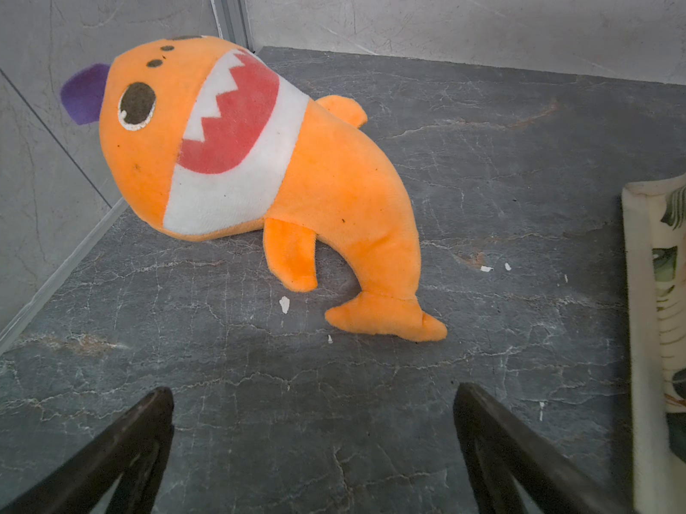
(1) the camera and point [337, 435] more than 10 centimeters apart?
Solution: yes
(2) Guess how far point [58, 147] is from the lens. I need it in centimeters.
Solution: 21.1 centimeters
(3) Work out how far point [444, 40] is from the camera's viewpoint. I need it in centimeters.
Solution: 35.5 centimeters
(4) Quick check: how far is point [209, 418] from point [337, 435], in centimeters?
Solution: 6.3 centimeters
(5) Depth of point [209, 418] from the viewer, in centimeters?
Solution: 13.7 centimeters
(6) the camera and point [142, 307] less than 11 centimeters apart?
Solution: no
